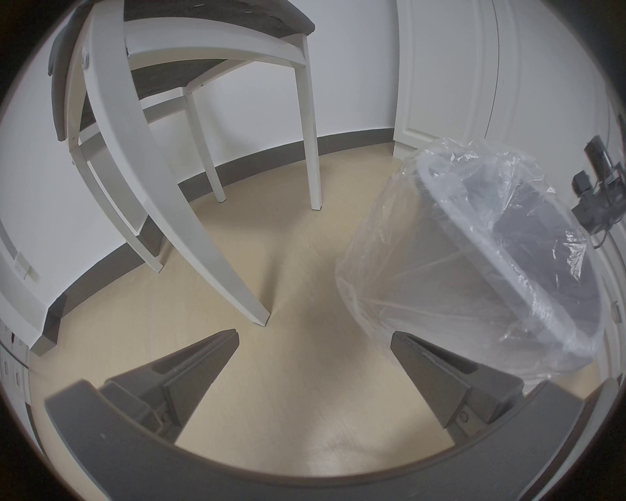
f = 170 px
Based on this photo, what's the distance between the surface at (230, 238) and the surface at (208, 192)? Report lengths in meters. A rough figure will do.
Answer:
0.37 m
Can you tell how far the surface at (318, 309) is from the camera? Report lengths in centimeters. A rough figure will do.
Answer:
29 cm
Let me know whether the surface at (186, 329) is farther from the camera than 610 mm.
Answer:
No
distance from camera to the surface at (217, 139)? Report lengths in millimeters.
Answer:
524 mm
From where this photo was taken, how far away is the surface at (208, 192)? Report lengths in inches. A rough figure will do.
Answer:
25 in
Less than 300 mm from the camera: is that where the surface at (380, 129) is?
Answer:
No
